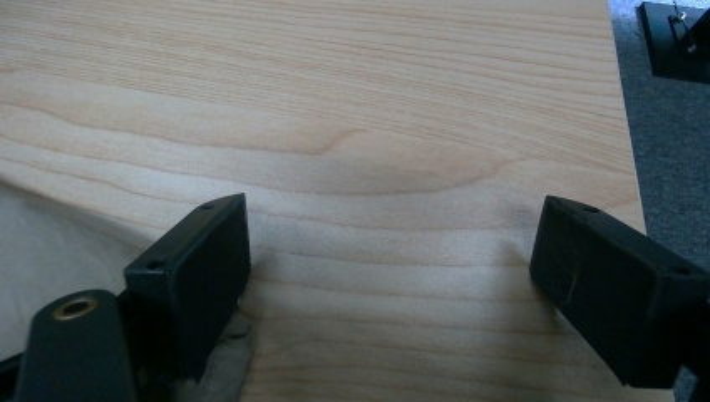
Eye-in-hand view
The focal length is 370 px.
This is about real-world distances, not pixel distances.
**Question:** Please determine how far apart pixel (312, 116) and pixel (258, 367) are. Roughly is fine. Write numbers in words.
**Answer:** Eight centimetres

**Question:** How much distance separates the camera from pixel (312, 116)? Roughly is fine. Write numbers in words.
**Answer:** Thirteen centimetres

**Question:** Out of pixel (97, 181) and pixel (258, 367), which is closer in?
**Answer:** Pixel (258, 367)

**Question:** What distance is pixel (658, 158) from the camera at? Roughly is fine. Write numbers in words.
**Answer:** Eighty-five centimetres

**Question:** how far away is pixel (171, 86) from the camera in this shot
Roughly is fine. Write numbers in words.
**Answer:** Thirteen centimetres

